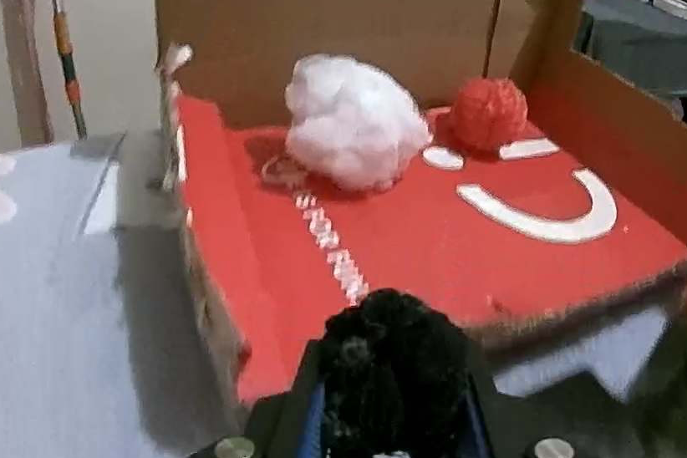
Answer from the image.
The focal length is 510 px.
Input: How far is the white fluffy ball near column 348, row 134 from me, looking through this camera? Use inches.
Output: About 12.2 inches.
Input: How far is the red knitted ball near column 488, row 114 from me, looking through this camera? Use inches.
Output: About 15.2 inches.
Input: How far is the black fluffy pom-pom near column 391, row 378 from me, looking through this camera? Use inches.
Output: About 3.7 inches.
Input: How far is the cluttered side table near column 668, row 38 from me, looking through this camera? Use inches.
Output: About 39.2 inches.
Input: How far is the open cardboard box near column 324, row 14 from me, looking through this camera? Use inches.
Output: About 14.1 inches.
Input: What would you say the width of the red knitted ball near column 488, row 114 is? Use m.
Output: About 0.061 metres.
